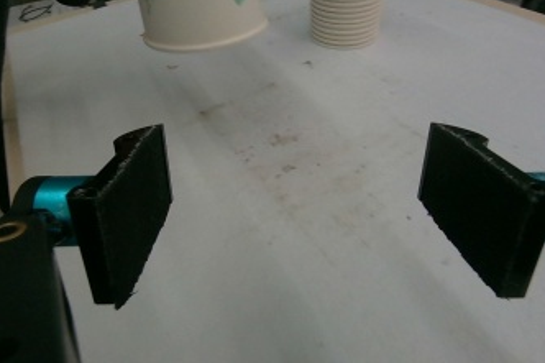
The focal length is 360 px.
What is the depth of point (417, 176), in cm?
23.3
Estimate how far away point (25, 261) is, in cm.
5.9
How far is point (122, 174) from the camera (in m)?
0.083
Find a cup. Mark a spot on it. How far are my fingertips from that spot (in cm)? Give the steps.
Where the fingertips would meet: pixel (295, 186), depth ≈ 11.2 cm
Cup: pixel (201, 10), depth ≈ 17.5 cm
Forward = object depth − fingertip depth = 17.5 − 11.2 = 6.3 cm
Right of the fingertips ≈ -4.1 cm
Down from the fingertips ≈ -8.2 cm
Straight-line distance = √(forward² + right² + down²) = √(6.3² + (-4.1)² + (-8.2)²) = 11.1 cm
